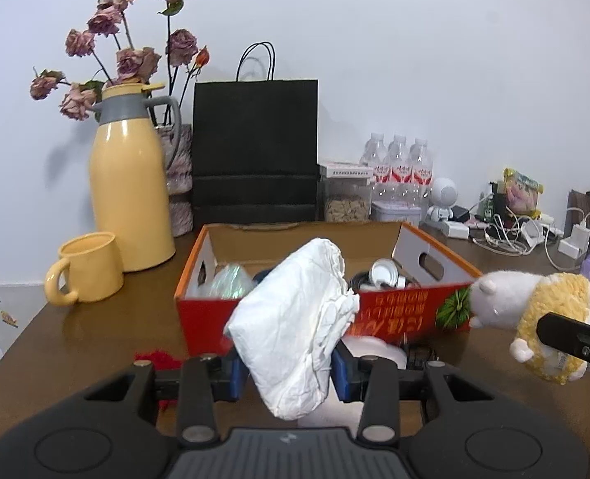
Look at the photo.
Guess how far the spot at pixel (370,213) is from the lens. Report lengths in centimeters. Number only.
70.0
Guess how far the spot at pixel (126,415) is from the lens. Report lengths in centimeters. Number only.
5.5
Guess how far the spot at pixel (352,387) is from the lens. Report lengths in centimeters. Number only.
9.6
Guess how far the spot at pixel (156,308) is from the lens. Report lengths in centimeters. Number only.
36.3
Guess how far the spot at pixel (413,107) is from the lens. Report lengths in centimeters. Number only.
70.7
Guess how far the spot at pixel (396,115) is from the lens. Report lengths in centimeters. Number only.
71.0
